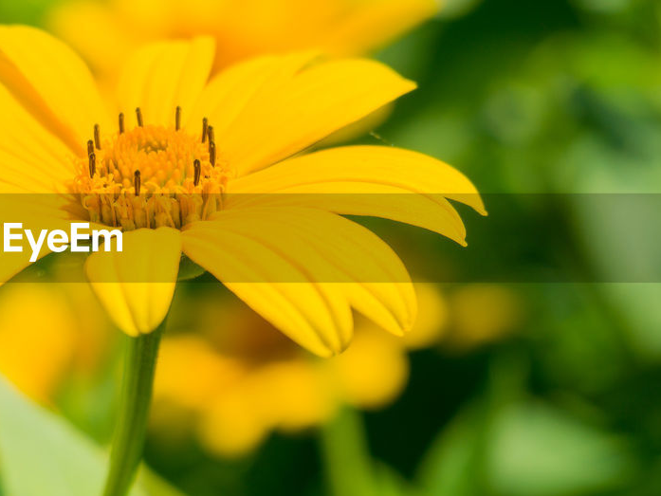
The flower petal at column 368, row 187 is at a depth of 150 mm.
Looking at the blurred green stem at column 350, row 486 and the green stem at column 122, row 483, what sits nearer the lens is the green stem.
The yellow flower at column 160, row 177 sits 165 mm from the camera.
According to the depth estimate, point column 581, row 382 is 263 mm from the camera.
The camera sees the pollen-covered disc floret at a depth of 166 mm.
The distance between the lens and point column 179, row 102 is 179 mm.
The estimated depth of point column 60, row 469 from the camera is 171 mm.
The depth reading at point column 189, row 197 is 162 mm.
